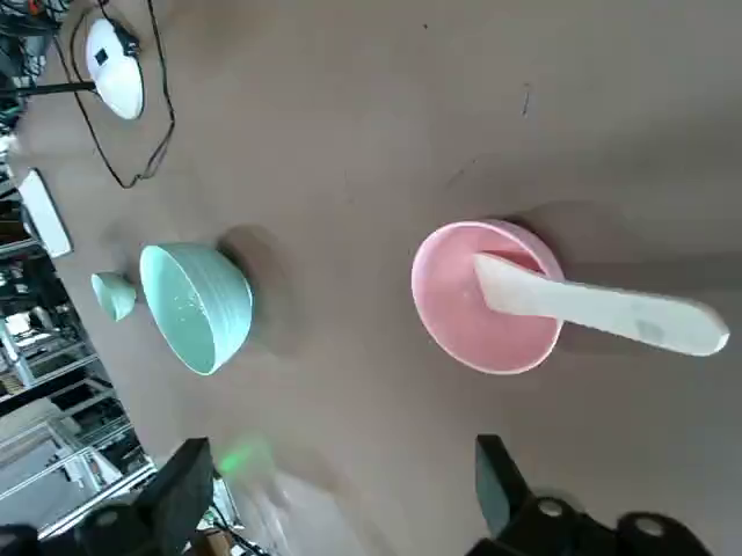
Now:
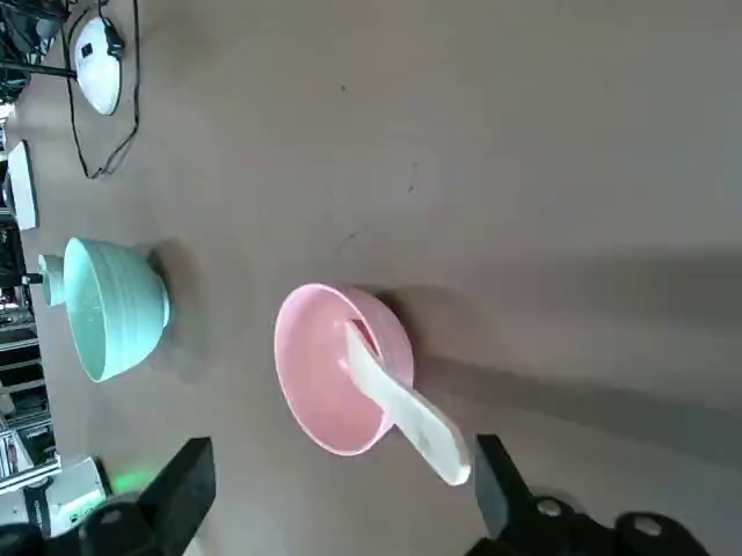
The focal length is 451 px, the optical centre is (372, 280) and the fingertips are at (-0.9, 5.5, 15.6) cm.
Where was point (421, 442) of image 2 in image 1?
[644, 332]
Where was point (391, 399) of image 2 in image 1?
[578, 305]
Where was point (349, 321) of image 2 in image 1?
[480, 252]
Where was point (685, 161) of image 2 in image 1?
out of view
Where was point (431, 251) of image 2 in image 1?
[560, 166]
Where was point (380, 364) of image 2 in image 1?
[549, 279]
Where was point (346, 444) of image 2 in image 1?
[514, 363]
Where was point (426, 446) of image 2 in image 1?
[654, 333]
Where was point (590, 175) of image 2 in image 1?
out of view
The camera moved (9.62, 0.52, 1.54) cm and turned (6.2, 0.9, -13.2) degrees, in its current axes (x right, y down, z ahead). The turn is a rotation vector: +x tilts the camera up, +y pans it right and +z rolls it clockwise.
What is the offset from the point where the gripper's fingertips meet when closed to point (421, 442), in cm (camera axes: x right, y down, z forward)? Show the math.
In image 1: (644, 332)
Lens distortion: small
With the camera's turn undone = (644, 332) rotated by (-6.2, -0.9, 13.2) degrees = (616, 443)
Shift in x = 616 - 421 = 195 px
Pixels from centre = 616 - 372 = 244 px
Depth = (focal length * move right - pixels from centre * move ahead) / shift = (451 * 9.62 - 244 * 1.54) / 195 = (4338.62 - 375.76) / 195 = 3962.86 / 195 = 20.3 cm
Right of the camera = (x - centre x) * depth / focal length = (421 - 372) * 20.3 / 451 = 2.2 cm
Down from the camera = (y - centre y) * depth / focal length = (442 - 280) * 20.3 / 451 = 7.3 cm
From the fingertips = (right, down, depth) - fingertips = (2.2, 7.3, 20.3) - (-0.9, 5.5, 15.6) = (3.1, 1.8, 4.7) cm
Between the fingers? no
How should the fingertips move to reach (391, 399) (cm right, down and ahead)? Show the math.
In image 1: (578, 305)
Lens distortion: small
With the camera's turn undone = (578, 305) rotated by (-6.2, -0.9, 13.2) degrees = (556, 400)
Shift in x = 556 - 391 = 165 px
Pixels from centre = 556 - 372 = 184 px
Depth = (focal length * move right - pixels from centre * move ahead) / shift = (451 * 9.62 - 184 * 1.54) / 165 = (4338.62 - 283.36) / 165 = 4055.26 / 165 = 24.6 cm
Right of the camera = (x - centre x) * depth / focal length = (391 - 372) * 24.6 / 451 = 1.0 cm
Down from the camera = (y - centre y) * depth / focal length = (399 - 280) * 24.6 / 451 = 6.5 cm
From the fingertips = (right, down, depth) - fingertips = (1.0, 6.5, 24.6) - (-0.9, 5.5, 15.6) = (1.9, 1.0, 9.0) cm
Between the fingers? no
